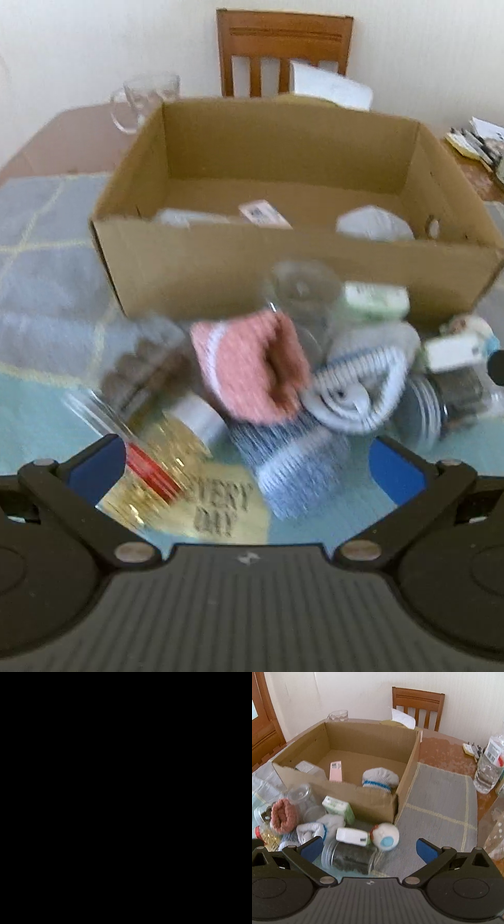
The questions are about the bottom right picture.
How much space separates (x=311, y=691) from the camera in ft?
3.568

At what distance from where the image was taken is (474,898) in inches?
1.41

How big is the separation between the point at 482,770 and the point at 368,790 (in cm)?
30.2

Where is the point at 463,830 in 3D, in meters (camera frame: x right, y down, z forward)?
(0.176, 0.064, 0.255)

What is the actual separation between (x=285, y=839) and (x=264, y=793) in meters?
0.230

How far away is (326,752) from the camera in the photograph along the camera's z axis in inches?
17.30

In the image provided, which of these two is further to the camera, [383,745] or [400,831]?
[383,745]

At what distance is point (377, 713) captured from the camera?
3.628 ft

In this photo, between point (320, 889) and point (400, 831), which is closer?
point (320, 889)

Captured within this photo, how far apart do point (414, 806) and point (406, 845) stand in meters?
0.091

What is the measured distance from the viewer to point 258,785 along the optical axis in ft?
1.200

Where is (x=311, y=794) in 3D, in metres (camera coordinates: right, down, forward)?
(-0.109, -0.007, 0.219)

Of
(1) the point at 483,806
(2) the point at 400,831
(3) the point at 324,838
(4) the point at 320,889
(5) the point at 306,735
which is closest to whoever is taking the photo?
(4) the point at 320,889

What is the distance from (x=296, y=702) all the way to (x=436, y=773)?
5.835 ft

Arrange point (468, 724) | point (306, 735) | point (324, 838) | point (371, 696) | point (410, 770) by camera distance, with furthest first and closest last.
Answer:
point (371, 696) > point (468, 724) > point (306, 735) > point (410, 770) > point (324, 838)

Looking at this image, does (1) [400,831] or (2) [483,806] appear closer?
(1) [400,831]

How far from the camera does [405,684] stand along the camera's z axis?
82.1cm

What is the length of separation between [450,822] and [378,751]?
0.877ft

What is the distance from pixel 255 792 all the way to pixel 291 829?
0.953ft

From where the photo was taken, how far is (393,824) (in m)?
0.239

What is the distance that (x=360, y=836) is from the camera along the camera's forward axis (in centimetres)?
19.5

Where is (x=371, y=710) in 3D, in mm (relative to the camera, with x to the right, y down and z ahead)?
(-48, -768, 1098)

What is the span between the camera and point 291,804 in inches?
8.23
